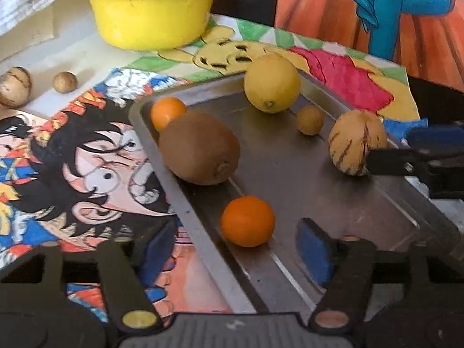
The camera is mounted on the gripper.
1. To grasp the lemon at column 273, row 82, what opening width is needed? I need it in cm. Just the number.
5.5
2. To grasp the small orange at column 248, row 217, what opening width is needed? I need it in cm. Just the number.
3.4
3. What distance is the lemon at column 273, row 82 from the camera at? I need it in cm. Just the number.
30.3
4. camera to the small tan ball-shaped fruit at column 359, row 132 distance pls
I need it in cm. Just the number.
23.8
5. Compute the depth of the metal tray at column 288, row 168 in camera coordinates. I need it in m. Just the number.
0.269
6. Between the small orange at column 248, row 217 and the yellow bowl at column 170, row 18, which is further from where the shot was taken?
yellow bowl
